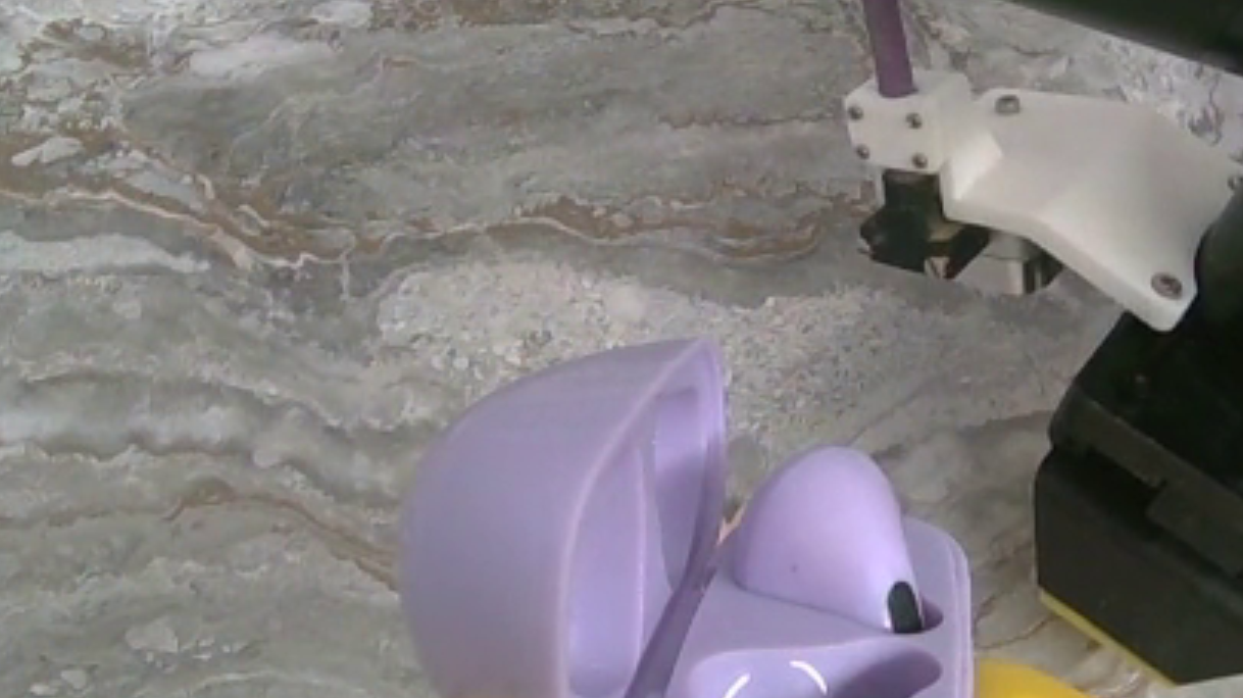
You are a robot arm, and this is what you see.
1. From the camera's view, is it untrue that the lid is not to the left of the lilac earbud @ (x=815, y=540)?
Yes.
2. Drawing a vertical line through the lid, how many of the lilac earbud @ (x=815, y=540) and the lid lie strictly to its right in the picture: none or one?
One.
